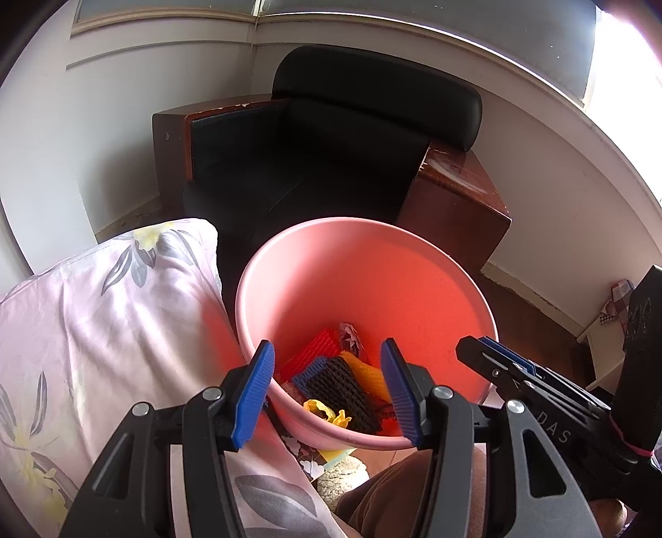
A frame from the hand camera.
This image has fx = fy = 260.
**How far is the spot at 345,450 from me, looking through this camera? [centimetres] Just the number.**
30.4

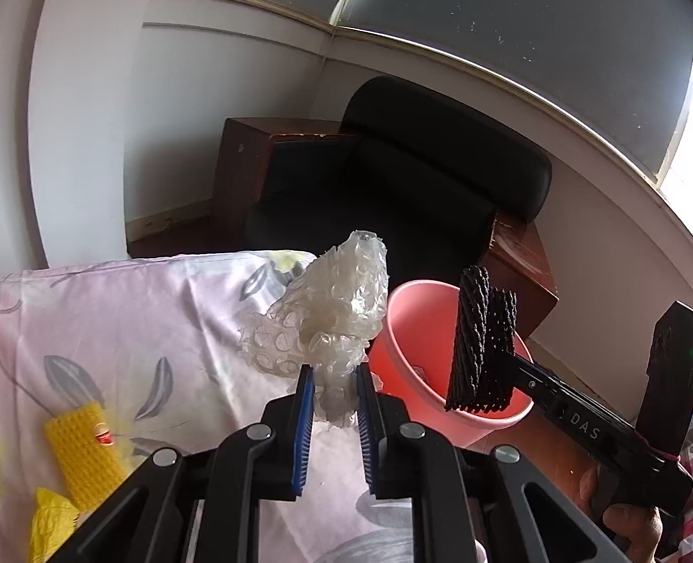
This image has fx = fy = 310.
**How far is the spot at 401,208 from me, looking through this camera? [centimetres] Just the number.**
101.8

